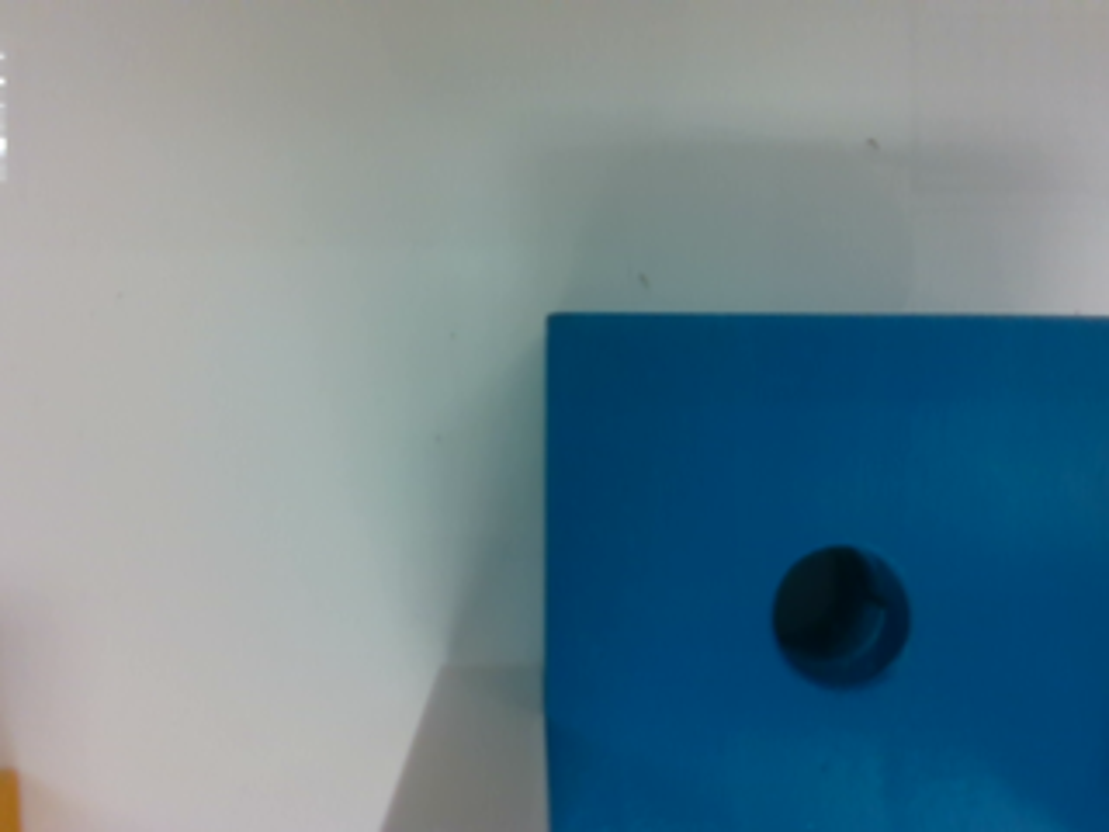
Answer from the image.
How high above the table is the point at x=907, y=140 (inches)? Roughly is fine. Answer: 0 inches
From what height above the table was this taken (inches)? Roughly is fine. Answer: 6 inches
